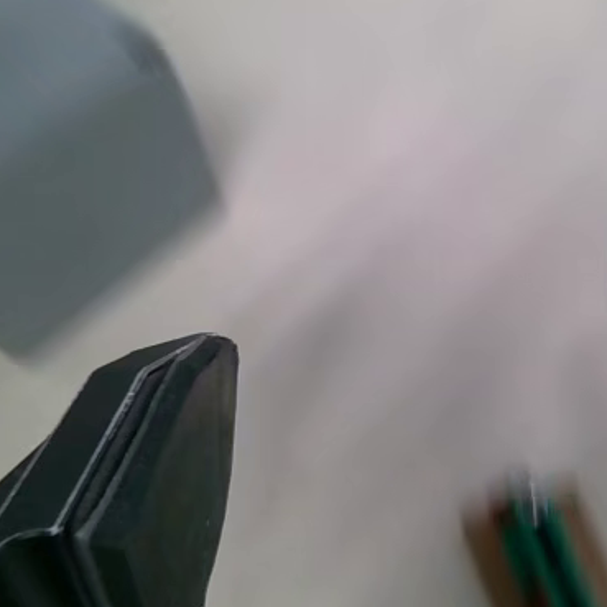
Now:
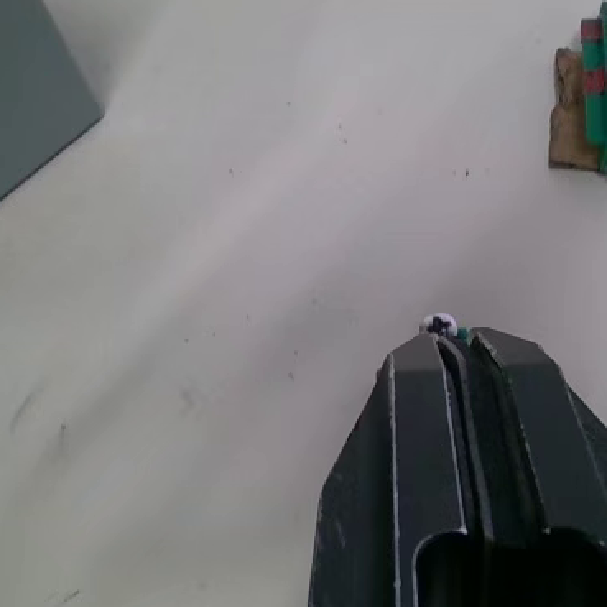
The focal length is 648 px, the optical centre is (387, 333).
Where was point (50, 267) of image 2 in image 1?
hidden
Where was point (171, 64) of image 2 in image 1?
[285, 155]
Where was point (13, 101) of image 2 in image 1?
[154, 190]
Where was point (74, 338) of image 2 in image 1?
hidden
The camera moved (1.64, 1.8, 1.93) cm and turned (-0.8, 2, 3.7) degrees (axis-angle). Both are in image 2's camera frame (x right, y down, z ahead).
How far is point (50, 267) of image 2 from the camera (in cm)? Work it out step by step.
In image 1: hidden, so can't triangulate
Estimated depth ≈ 14.2 cm
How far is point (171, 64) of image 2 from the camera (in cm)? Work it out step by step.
In image 1: (285, 155)
Lens distortion: small
With the camera's turn undone = (285, 155) rotated by (0.8, -2, -3.7) degrees = (250, 152)
Shift in y = 152 - 64 = 88 px
Pixels from centre = 152 - 333 = -181 px
Depth = (focal length × move down - pixels from centre × move ahead) / shift = (648 × 1.8 - (-181) × 1.93) / 88 = (1166.4 - (-349.33)) / 88 = 1515.73 / 88 = 17.2 cm
